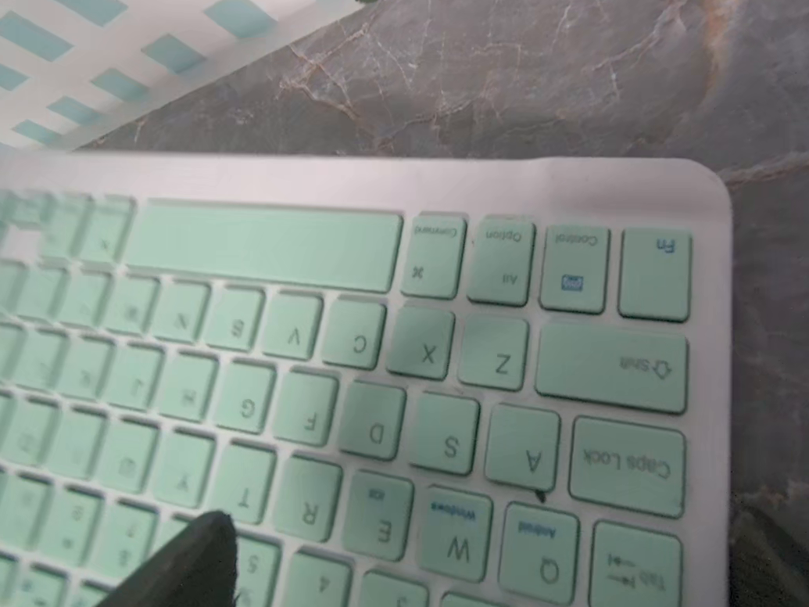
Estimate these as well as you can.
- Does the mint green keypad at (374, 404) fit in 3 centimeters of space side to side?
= yes
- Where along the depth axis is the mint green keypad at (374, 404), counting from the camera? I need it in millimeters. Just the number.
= 120
